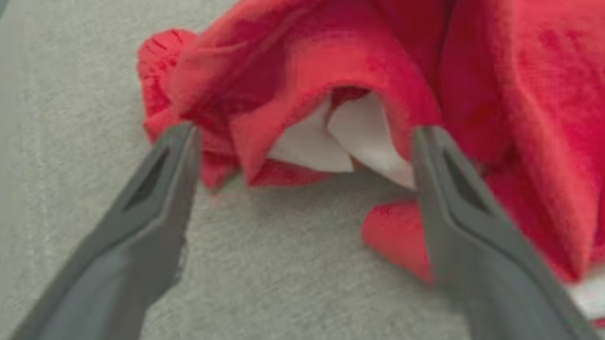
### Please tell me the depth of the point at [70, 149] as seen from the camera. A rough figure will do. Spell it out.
twenty-two centimetres

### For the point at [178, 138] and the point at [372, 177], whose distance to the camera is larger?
the point at [372, 177]

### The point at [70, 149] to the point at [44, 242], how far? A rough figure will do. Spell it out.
four centimetres

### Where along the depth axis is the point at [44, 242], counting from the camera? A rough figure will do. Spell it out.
twenty centimetres

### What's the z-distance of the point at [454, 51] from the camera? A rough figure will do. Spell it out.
fifteen centimetres

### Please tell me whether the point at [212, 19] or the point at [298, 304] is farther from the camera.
the point at [212, 19]

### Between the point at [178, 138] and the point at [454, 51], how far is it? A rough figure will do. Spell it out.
nine centimetres

